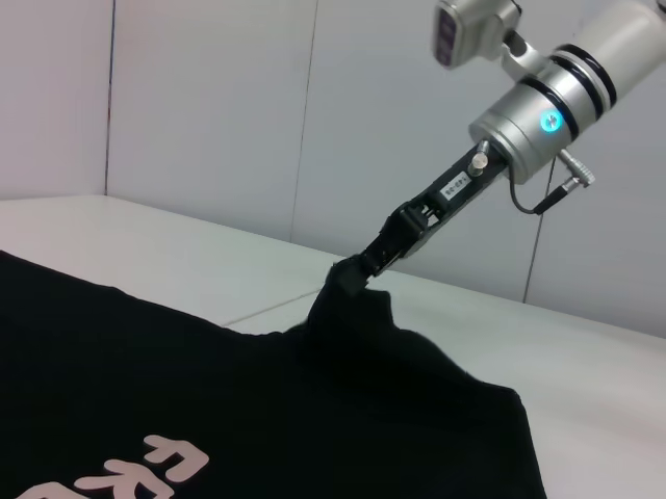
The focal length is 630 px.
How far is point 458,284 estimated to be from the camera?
889 millimetres

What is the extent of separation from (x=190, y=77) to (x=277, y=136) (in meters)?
0.180

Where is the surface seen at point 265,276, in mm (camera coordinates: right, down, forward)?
(-75, 28, 791)

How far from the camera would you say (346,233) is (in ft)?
3.150

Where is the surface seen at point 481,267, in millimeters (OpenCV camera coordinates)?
(214, 20, 873)

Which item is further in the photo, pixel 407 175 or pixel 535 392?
pixel 407 175

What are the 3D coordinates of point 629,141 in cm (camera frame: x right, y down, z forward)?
(36.7, -13.6, 77.6)

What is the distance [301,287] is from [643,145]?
17.54 inches

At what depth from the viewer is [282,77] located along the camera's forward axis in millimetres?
960

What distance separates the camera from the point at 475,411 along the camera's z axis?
484 mm

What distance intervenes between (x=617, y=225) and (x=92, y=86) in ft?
2.735

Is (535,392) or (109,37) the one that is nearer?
(535,392)

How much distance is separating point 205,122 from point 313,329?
0.594 meters

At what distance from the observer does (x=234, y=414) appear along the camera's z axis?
43.9 cm

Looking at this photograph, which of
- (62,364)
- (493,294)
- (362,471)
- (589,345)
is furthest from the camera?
(493,294)

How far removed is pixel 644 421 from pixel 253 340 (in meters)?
0.334

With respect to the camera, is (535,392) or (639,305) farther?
(639,305)

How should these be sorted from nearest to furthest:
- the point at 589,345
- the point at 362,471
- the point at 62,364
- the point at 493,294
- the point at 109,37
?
1. the point at 362,471
2. the point at 62,364
3. the point at 589,345
4. the point at 493,294
5. the point at 109,37

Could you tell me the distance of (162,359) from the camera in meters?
0.513

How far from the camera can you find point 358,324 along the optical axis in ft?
1.701

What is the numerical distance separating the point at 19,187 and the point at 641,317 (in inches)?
36.30

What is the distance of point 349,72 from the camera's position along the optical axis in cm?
91.6

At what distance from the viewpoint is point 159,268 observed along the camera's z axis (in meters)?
0.758
